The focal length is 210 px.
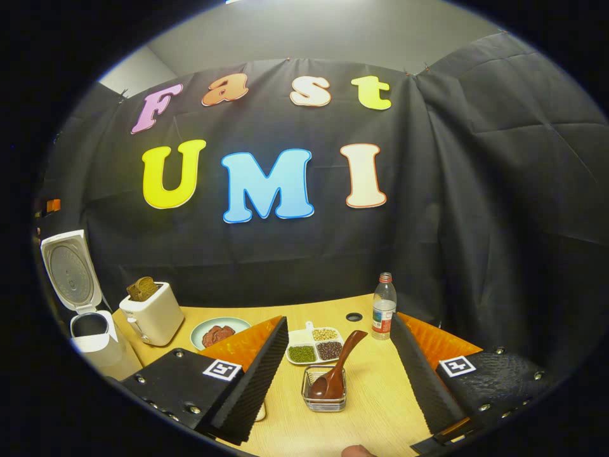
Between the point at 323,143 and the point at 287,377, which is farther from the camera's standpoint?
the point at 323,143

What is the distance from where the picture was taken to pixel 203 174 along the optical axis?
2.330 feet

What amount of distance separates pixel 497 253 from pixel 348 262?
22.62 inches

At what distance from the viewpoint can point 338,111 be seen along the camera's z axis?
744mm

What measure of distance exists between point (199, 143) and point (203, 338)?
79.5 centimetres

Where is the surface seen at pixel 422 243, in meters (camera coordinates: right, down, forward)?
(0.466, 0.067, 0.714)

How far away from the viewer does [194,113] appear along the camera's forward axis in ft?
2.23

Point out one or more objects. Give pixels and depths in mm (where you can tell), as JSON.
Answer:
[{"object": "bottle", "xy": [381, 314], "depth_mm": 422}, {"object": "plate", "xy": [235, 324], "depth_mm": 555}, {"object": "toaster", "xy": [151, 314]}, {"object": "cooker", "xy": [96, 343]}, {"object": "spoon", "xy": [335, 376], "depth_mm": 254}, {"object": "small clear holder", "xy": [324, 398]}]

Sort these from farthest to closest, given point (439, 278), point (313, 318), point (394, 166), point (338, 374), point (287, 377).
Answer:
point (394, 166), point (439, 278), point (313, 318), point (287, 377), point (338, 374)

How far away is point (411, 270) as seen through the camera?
2.387 feet

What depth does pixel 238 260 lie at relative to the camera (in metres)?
0.75

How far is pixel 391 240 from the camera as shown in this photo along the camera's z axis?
0.79 metres

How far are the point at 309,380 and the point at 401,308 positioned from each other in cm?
58.4

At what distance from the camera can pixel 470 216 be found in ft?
1.84

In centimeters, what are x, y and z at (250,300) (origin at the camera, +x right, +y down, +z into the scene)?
(-22.5, 32.4, 75.7)

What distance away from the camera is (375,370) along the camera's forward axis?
32.1 centimetres

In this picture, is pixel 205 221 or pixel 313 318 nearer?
pixel 313 318

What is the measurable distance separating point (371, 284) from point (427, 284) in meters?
0.24
